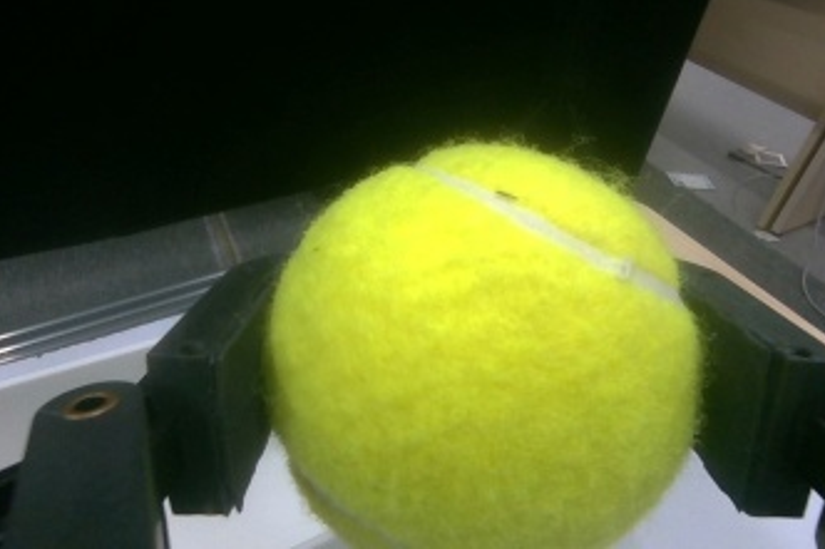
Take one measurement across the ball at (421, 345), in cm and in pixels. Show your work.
Real span ≈ 6.3 cm
Endpoints: (267, 345), (699, 345)
Apparent span = 699 - 267 = 432 px
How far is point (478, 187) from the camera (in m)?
0.075
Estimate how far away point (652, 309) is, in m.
0.073
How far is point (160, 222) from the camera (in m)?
1.227
